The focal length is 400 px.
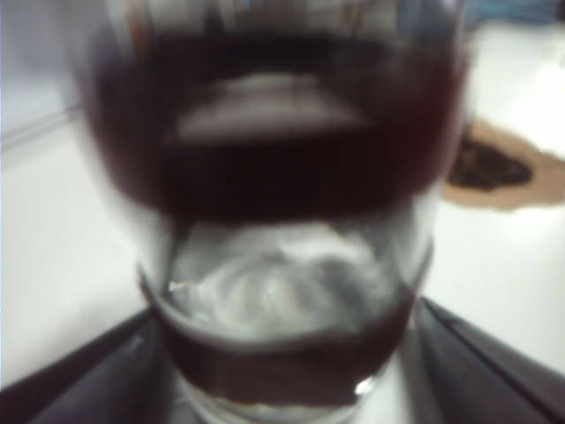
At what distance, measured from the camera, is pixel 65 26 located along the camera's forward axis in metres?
0.254

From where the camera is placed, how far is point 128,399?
0.267 feet

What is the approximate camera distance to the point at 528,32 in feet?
1.151

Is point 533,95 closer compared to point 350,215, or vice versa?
point 350,215

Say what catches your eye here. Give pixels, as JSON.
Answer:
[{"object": "bottle", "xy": [282, 176]}]

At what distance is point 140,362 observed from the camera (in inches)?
3.33

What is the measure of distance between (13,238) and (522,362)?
0.681ft

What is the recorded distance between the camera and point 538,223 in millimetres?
174

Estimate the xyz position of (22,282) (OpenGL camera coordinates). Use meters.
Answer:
(-0.111, -0.029, -0.168)

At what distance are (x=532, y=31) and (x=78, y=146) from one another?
0.377m

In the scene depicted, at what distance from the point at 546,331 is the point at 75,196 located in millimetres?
218

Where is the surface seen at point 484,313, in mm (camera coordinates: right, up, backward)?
(69, -36, -143)

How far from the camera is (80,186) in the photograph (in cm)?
21.5

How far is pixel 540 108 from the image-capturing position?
24.9cm

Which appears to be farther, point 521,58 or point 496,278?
point 521,58

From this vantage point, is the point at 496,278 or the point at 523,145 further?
the point at 523,145

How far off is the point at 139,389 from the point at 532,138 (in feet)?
0.754

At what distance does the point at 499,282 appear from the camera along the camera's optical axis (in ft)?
0.502
